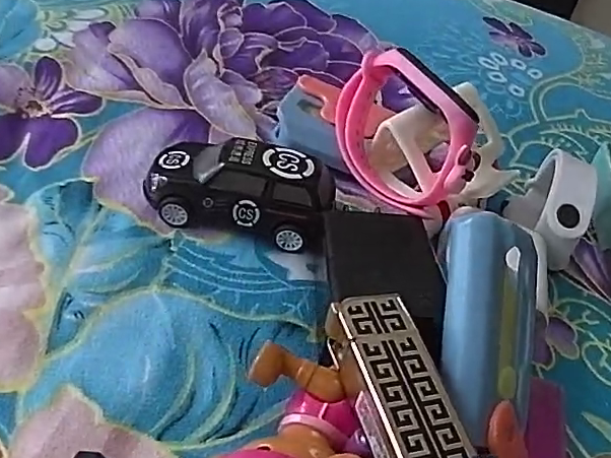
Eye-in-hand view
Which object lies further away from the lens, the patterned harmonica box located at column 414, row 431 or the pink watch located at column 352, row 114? pink watch
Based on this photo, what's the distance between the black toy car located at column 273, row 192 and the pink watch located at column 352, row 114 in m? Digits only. 0.048
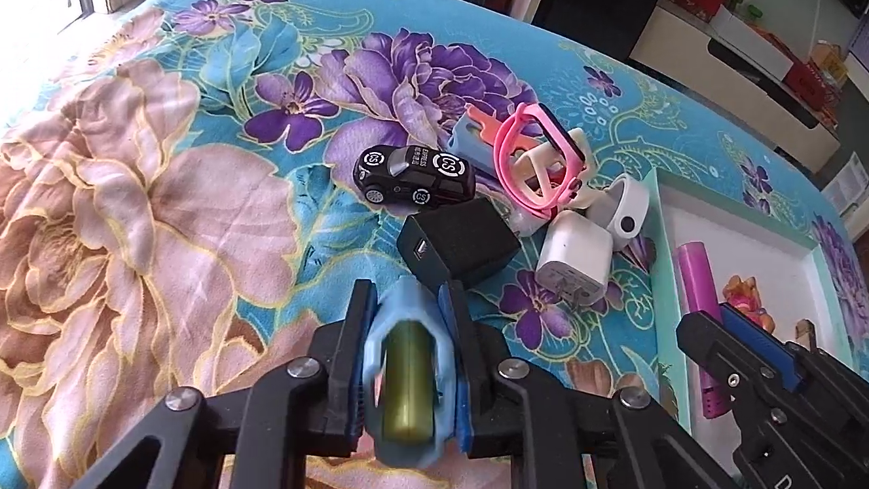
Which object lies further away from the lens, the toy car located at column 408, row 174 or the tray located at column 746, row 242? tray
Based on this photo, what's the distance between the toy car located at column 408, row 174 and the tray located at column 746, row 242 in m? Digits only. 0.340
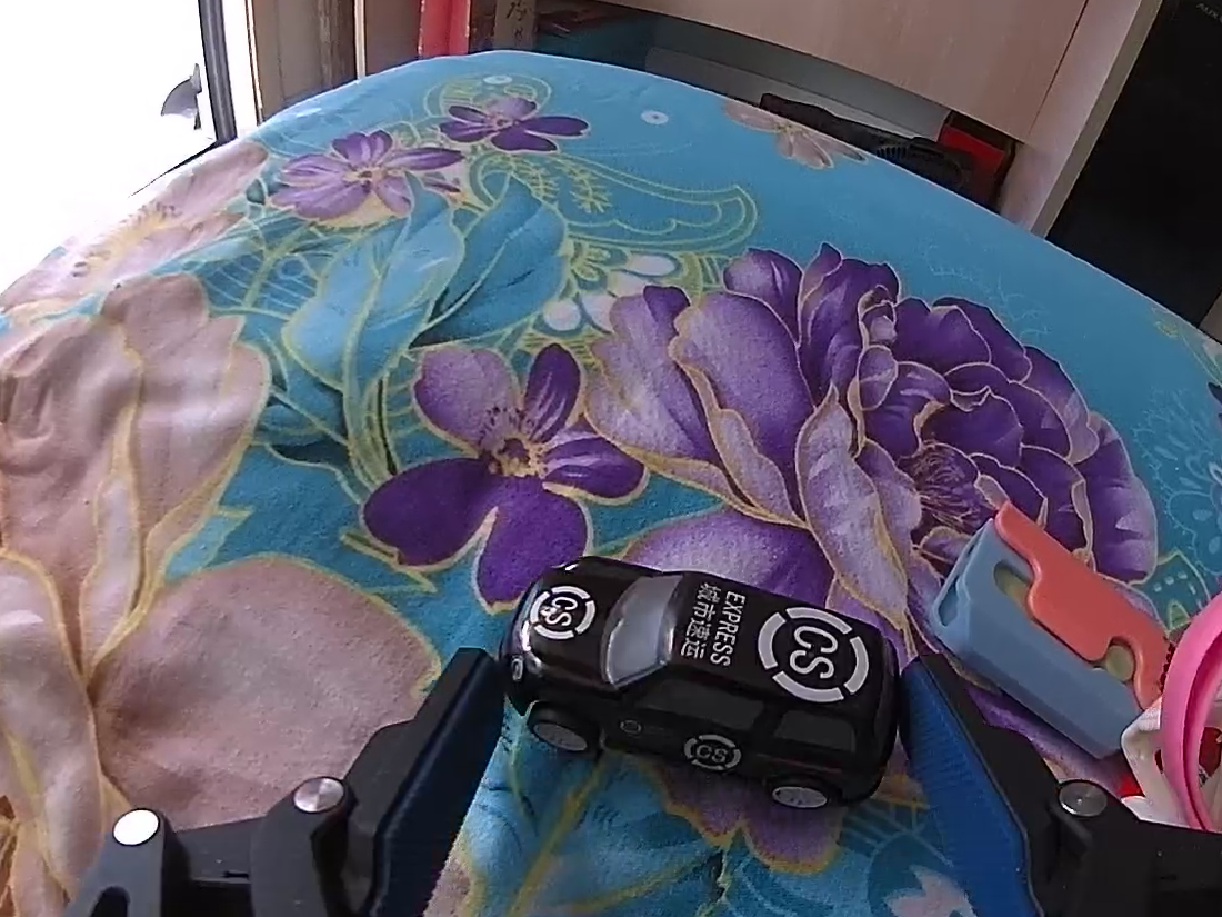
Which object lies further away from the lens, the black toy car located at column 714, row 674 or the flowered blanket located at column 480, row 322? flowered blanket
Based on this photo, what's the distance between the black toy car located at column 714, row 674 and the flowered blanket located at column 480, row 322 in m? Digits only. 0.131
